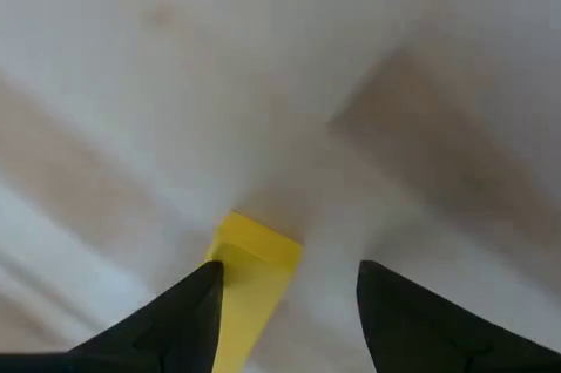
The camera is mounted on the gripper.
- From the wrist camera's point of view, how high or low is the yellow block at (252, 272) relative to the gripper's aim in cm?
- Up: 0.2 cm.
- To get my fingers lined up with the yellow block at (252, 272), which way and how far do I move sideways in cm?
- Left: 1.1 cm.
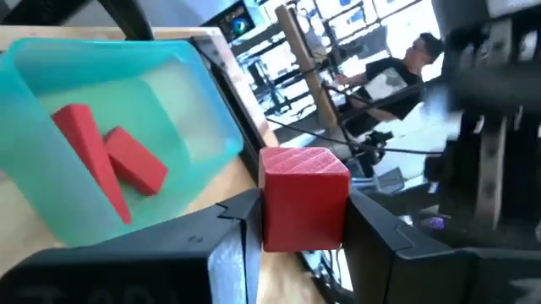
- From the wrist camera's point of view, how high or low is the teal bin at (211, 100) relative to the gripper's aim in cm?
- Up: 0.8 cm.
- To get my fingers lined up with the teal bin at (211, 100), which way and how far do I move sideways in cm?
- Left: 7.9 cm.
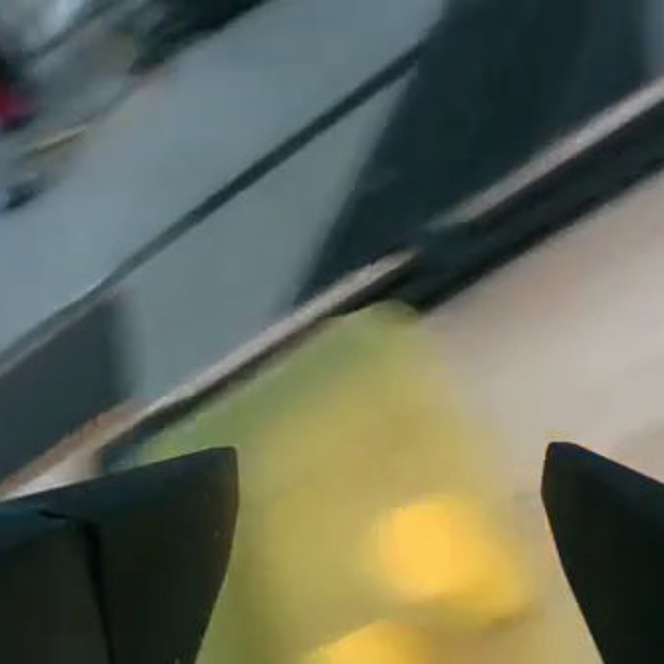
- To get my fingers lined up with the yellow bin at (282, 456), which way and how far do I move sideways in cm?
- Left: 3.3 cm.
